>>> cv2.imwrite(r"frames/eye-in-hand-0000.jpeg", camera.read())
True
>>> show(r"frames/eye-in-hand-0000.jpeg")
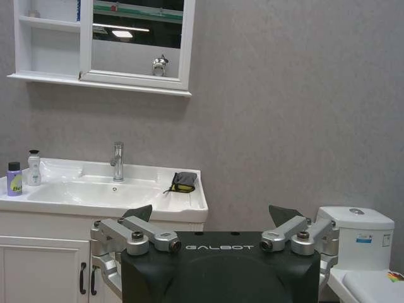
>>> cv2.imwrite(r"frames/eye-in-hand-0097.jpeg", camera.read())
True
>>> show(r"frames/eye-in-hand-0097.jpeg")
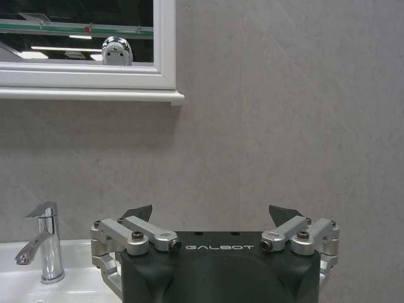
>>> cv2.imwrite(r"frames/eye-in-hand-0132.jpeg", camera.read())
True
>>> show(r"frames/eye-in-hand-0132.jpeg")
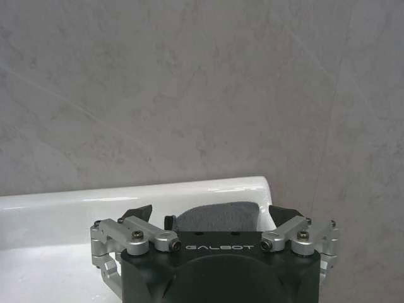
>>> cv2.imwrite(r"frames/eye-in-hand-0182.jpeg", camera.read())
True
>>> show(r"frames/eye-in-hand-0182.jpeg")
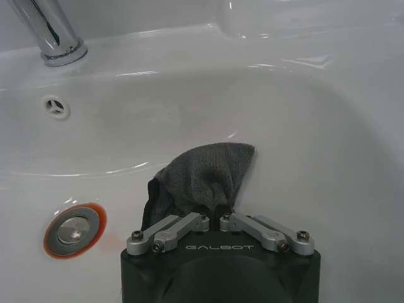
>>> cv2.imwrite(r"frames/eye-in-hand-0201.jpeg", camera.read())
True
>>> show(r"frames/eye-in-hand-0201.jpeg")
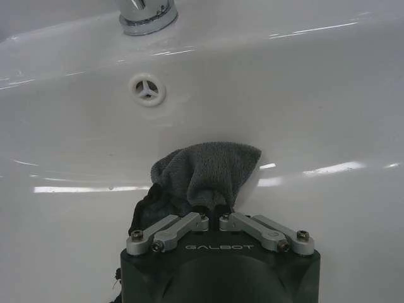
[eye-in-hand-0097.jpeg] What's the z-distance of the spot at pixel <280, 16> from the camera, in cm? 66.7
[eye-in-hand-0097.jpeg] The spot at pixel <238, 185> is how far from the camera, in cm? 69.7
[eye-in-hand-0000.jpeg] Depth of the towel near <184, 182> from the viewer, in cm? 114.9
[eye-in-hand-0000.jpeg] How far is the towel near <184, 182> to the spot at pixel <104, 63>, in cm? 65.7
